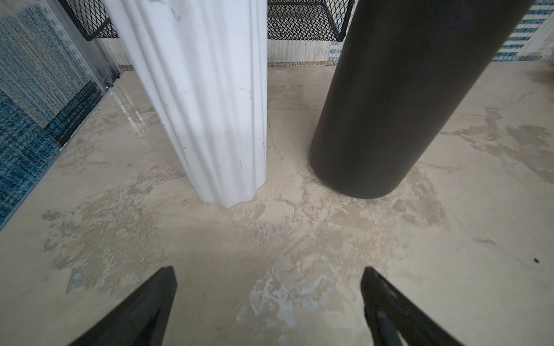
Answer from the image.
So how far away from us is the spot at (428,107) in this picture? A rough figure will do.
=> Depth: 129 mm.
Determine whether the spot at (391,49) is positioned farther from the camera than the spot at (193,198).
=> No.
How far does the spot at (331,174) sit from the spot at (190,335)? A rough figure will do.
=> About 165 mm, straight-line.
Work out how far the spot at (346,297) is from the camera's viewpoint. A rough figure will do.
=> I'd say 148 mm.
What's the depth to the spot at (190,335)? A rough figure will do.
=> Close to 135 mm.
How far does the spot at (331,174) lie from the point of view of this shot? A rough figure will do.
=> About 191 mm.
